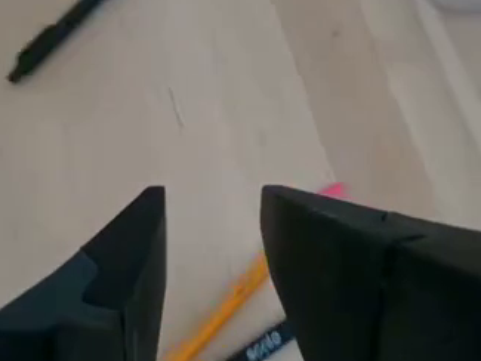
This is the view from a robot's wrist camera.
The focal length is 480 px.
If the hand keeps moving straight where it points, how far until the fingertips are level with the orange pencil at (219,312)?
9.3 cm.
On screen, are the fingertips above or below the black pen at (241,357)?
Above.
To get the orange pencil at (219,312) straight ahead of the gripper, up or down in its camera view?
Down.
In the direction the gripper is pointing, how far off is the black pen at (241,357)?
8.0 cm.
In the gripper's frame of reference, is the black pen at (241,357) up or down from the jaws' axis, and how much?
Down 12.9 cm.
